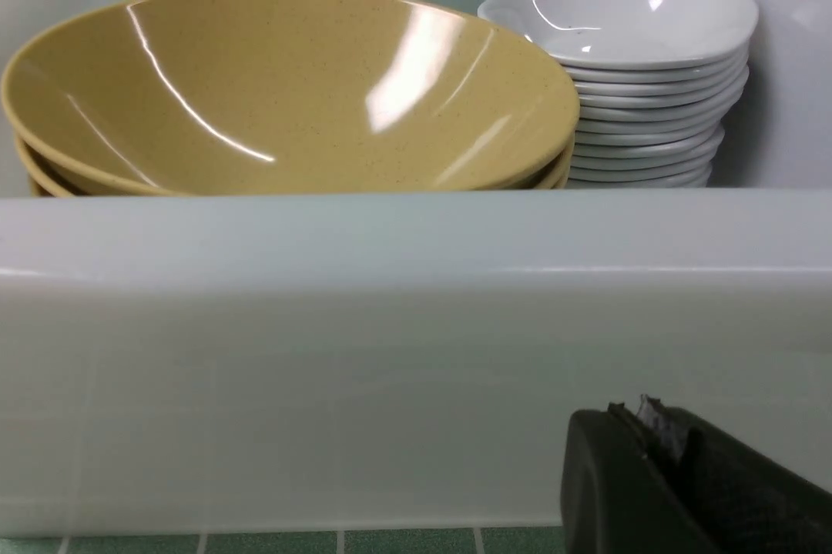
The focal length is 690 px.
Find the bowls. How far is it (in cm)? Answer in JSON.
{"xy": [287, 101], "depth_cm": 36.6}
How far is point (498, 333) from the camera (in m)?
0.155
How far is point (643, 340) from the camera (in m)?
0.155
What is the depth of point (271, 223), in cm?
15.4
